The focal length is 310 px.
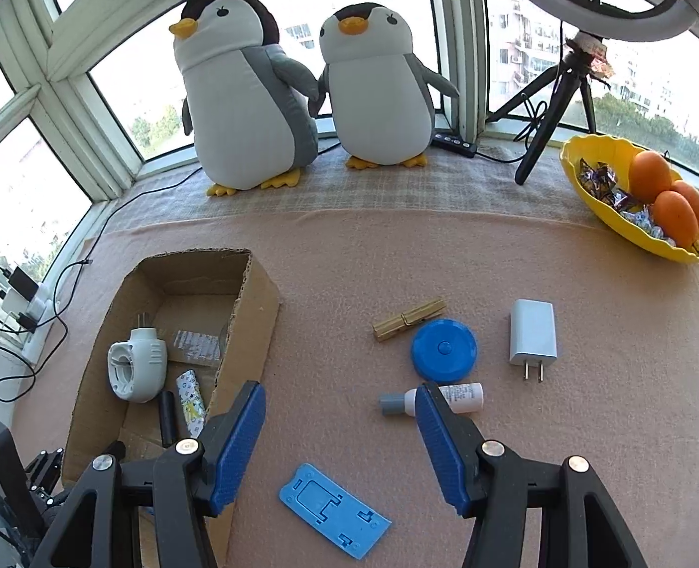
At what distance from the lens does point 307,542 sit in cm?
15.7

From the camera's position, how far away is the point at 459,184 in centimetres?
33.4

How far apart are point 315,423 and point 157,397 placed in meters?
0.164

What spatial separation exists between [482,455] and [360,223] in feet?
0.900

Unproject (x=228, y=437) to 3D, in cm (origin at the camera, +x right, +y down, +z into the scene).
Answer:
(-3.5, 4.4, 7.6)

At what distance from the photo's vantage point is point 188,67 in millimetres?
269

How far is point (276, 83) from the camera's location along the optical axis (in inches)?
12.05

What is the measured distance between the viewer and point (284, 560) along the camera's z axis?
0.150 meters

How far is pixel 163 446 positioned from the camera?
19.8 cm

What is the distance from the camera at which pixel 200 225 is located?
0.382 metres

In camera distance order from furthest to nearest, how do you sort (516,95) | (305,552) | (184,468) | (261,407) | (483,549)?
(516,95) > (305,552) > (261,407) > (184,468) > (483,549)

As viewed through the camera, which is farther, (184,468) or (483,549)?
(184,468)

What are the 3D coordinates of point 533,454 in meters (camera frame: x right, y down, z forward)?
(0.133, 0.117, 0.165)

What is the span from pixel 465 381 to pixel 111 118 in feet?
2.519

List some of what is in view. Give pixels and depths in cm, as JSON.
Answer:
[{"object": "blue flat holder", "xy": [335, 516], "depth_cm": 16.3}]

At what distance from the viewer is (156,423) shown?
0.224m

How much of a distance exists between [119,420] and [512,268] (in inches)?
16.38

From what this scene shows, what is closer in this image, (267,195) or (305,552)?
(305,552)
